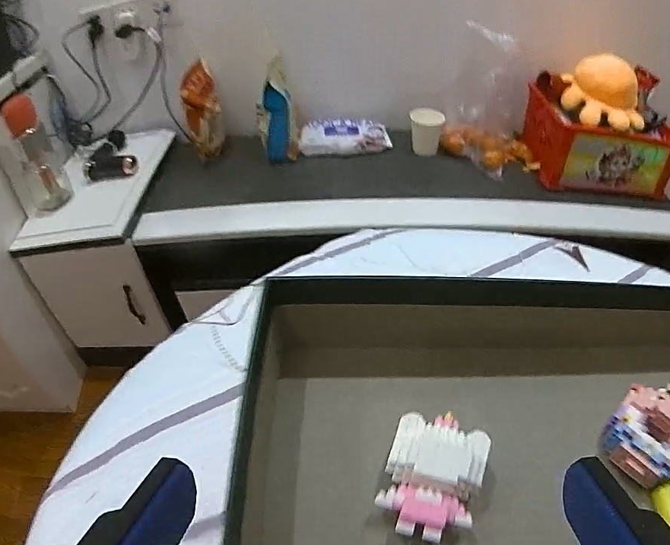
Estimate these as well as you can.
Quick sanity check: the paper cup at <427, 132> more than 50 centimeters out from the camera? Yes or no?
Yes
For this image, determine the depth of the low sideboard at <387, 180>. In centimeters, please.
92.3 centimeters or so.
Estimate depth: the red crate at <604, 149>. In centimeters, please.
82.5 centimeters, roughly.
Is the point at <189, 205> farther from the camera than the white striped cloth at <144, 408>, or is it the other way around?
Probably the point at <189, 205>.
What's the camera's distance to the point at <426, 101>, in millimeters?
I'd say 1017 millimeters.
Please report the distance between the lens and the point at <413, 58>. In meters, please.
Estimated at 0.947 meters.
